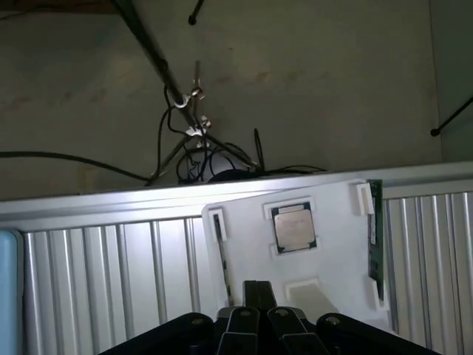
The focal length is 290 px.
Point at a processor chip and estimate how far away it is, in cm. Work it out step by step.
Pixel: (293, 222)
Opposite edges: (290, 206), (297, 249)
Apparent size = sqrt((297 - 290)^2 + (249 - 206)^2) = 44 px
Real size ≈ 5.0 cm
Depth = focal length * real size / apparent size = 290 * 5.0 / 44 = 33.0 cm
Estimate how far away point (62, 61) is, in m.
1.183
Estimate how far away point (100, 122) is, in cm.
117.9
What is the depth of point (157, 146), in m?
1.183
